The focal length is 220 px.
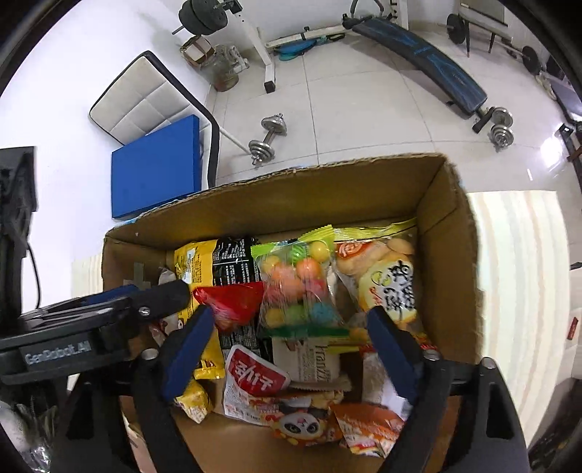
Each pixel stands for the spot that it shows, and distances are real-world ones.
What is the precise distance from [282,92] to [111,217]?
1.17 m

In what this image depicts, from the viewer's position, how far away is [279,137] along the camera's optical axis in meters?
1.10

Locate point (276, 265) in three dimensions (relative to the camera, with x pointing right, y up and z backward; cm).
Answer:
(-0.9, -1.6, -17.4)

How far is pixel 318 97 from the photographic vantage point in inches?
41.96

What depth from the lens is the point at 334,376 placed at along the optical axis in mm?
166

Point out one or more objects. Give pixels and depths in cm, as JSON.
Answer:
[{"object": "candy ball bag", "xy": [298, 287], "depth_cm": 16.0}, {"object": "white box", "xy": [309, 358], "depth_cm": 17.6}]

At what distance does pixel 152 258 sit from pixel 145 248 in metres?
0.02

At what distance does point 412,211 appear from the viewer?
6.40 inches

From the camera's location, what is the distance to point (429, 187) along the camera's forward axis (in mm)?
125

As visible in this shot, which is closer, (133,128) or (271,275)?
(271,275)

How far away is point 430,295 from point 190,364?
0.553 ft

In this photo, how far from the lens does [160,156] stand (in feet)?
2.09

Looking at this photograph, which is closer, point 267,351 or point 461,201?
point 461,201

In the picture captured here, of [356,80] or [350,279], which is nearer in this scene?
[350,279]

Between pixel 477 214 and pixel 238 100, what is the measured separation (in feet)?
5.07

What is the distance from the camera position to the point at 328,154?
3.280 ft

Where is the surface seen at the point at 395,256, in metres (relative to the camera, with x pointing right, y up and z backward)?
(0.081, -0.009, -0.157)

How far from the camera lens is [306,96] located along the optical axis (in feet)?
3.58
